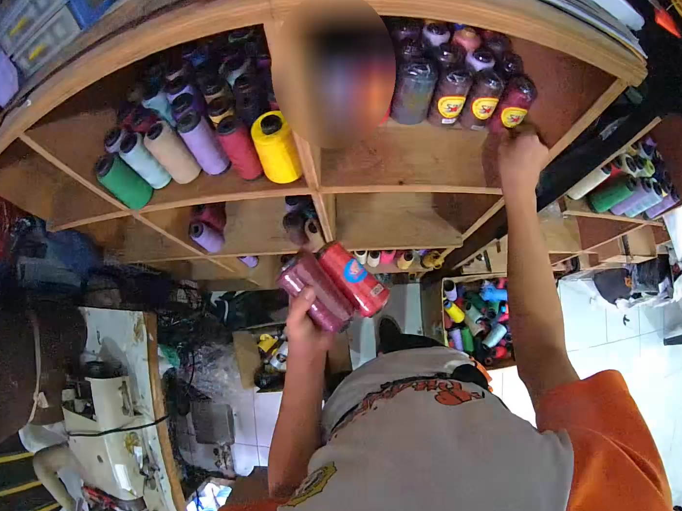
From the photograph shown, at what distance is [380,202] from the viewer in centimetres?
73.6

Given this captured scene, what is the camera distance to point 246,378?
1.02 meters

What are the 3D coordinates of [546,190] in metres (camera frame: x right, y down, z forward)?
(0.348, -0.118, 0.417)

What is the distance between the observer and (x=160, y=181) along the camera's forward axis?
0.40 m

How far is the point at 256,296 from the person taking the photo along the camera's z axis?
59.28 inches

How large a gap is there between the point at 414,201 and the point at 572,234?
1.771 ft

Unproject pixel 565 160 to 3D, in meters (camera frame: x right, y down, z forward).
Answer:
(0.367, -0.166, 0.375)

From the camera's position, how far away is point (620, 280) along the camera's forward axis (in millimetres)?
1284

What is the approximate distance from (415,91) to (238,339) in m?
0.99

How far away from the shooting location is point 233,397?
112.9cm

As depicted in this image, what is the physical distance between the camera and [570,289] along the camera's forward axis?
1271 mm

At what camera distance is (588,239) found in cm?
89.3

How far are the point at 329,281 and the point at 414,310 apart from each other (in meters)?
1.04

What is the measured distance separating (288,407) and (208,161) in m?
0.36

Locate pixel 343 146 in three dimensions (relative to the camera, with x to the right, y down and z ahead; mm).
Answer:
(1, -157, 411)

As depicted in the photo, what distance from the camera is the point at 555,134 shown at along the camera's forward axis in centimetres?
30.5

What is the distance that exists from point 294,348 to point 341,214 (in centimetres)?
47.0

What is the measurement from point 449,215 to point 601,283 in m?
1.44
